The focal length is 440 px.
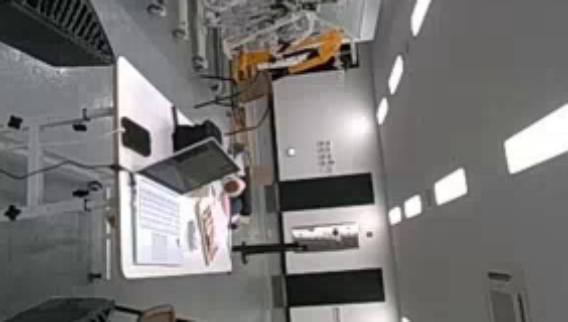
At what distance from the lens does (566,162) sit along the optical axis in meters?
2.73

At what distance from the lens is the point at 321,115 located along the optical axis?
7.88m

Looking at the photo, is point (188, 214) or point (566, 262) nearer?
point (188, 214)

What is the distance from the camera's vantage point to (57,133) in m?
2.02

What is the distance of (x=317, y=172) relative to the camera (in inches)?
306.83

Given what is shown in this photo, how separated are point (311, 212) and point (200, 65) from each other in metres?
4.07

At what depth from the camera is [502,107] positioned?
11.790 feet

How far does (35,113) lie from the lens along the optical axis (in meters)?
1.91

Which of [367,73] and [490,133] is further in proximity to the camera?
[367,73]

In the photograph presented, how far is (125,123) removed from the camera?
1132 mm

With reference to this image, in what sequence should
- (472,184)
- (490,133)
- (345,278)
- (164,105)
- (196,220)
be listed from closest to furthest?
(164,105) < (196,220) < (490,133) < (472,184) < (345,278)

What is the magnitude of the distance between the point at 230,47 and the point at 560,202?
410.5 centimetres

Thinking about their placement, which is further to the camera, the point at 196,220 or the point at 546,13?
the point at 546,13

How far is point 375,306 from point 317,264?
1266mm

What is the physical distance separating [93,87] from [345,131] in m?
5.81

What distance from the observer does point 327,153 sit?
307.81 inches

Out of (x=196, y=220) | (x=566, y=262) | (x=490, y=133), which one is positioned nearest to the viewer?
(x=196, y=220)

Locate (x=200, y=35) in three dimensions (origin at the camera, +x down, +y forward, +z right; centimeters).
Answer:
(-129.0, 451.8, -86.5)

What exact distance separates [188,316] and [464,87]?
131.75 inches

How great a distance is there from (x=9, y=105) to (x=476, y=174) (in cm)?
381.4

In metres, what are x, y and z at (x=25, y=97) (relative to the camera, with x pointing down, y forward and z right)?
(-0.275, 1.858, -1.122)

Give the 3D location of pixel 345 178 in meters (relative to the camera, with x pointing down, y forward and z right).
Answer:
(0.311, 7.788, 1.074)

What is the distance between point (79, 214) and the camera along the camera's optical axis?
210.1 cm
